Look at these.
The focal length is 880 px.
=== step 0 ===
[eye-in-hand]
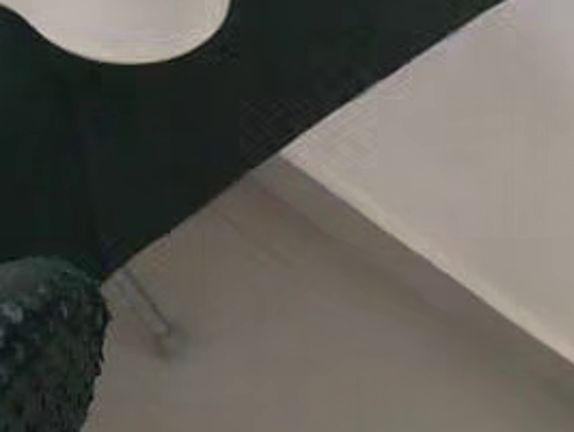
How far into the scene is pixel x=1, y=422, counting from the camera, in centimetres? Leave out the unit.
7.3
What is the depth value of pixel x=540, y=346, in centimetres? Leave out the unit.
93.8
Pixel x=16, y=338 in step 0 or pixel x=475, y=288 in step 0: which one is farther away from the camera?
pixel x=475, y=288 in step 0
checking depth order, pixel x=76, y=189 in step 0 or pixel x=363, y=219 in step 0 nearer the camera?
pixel x=76, y=189 in step 0
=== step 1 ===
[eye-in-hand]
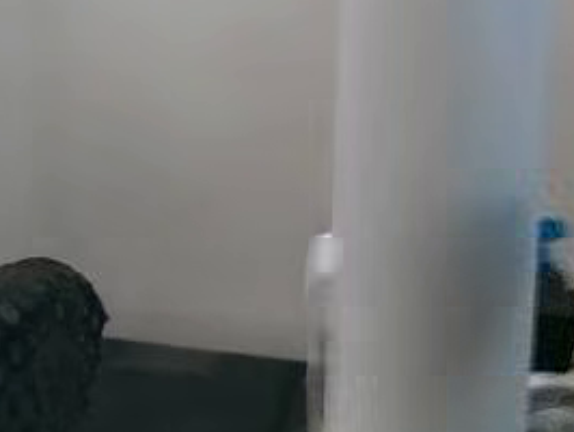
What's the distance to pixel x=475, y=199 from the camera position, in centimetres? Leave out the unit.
7.8
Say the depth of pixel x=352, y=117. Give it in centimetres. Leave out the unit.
7.9
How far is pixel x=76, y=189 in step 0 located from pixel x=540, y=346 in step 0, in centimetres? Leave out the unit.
75.9
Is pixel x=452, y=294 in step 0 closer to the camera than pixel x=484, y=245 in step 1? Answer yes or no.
No
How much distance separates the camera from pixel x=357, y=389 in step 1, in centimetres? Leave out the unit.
8.8
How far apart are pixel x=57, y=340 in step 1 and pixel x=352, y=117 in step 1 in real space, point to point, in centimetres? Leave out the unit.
3.6
